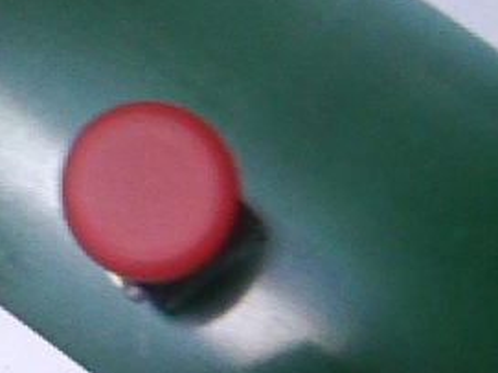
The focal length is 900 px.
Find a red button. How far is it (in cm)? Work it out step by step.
Location: (149, 180)
Endpoints: (150, 101), (150, 282)
Span in pixels = 282 - 101 = 181 px
True span ≈ 3.7 cm
Distance from the camera = focal length · true span / span in pixels = 900 · 3.7 / 181 = 18.4 cm
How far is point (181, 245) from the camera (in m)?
0.186
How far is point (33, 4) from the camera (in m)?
0.271
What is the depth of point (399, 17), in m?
0.263
